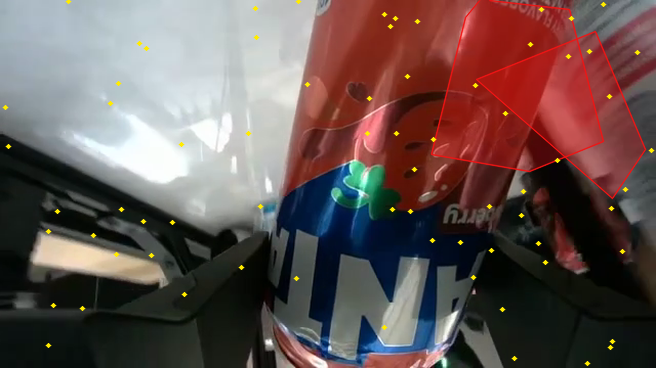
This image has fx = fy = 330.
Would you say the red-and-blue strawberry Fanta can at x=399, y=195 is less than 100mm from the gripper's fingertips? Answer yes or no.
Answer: yes
